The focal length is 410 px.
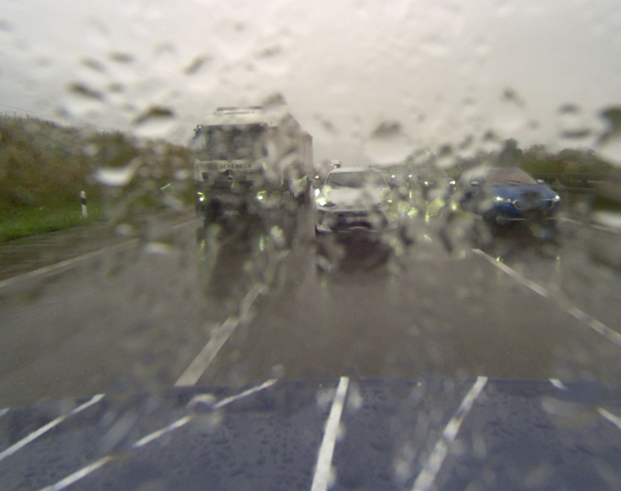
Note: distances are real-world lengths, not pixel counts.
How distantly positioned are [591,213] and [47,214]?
18.8 metres

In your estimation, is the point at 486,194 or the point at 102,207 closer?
the point at 486,194

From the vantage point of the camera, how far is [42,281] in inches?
288

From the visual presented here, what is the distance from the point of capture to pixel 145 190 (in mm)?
24843

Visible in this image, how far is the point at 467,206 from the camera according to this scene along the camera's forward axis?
1164cm

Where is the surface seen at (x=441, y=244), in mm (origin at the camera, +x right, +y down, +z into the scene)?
(2870, -34, 8709)

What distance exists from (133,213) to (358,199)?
11456mm

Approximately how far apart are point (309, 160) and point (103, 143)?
14282mm

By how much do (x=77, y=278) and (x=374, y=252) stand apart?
5246mm

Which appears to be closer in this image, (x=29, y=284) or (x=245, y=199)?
(x=29, y=284)

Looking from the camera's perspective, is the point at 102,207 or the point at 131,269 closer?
the point at 131,269

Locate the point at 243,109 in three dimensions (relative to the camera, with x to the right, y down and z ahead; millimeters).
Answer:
(-2505, -5156, 15130)

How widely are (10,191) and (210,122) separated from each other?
27.8 ft

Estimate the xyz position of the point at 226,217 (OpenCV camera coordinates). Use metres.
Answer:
(-2.53, -0.91, 12.98)

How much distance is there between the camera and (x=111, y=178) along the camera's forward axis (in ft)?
78.2

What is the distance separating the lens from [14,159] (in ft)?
60.5

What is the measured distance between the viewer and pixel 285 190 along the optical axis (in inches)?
676

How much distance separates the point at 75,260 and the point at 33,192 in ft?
36.1

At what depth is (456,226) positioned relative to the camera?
11.0 m

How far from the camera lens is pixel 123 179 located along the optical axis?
23269 millimetres

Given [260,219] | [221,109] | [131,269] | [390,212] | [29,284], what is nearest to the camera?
[29,284]

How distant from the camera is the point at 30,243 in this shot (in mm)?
12025

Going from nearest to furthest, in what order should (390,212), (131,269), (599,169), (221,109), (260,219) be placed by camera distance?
(131,269), (390,212), (260,219), (221,109), (599,169)
